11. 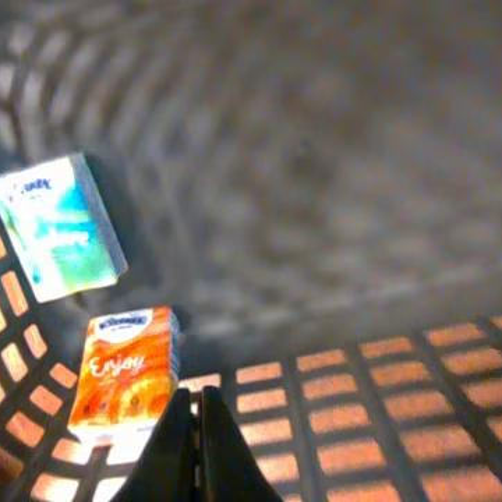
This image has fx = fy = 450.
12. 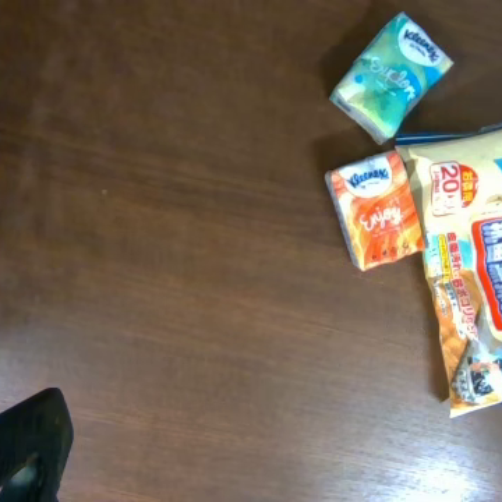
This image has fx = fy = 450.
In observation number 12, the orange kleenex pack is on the right.
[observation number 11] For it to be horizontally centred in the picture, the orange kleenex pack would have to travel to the right.
